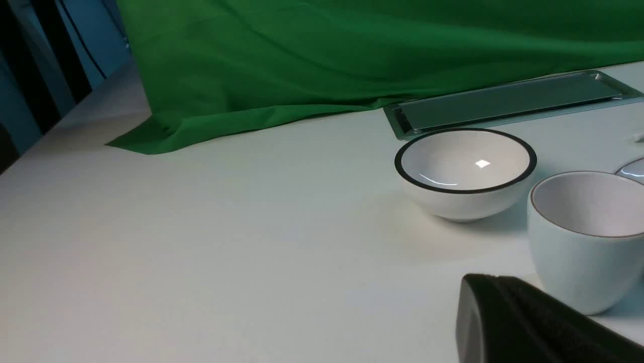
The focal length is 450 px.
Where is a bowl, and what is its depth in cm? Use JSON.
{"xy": [464, 167], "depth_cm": 42.5}
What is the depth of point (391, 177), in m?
0.482
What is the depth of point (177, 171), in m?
0.576
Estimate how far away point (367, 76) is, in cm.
63.6
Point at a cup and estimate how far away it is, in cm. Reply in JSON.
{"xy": [584, 203], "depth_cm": 30.7}
